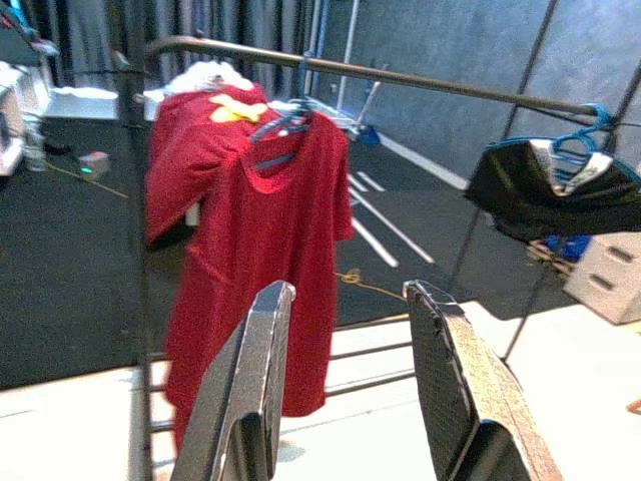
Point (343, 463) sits 39.2 inches from the camera.
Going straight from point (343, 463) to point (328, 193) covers 29.3 inches.
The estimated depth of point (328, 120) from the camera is 23.1 inches.
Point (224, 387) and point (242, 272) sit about 19.8 inches from each other.
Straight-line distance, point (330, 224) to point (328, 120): 6.0 inches.
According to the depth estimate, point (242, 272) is 22.2 inches from the camera.
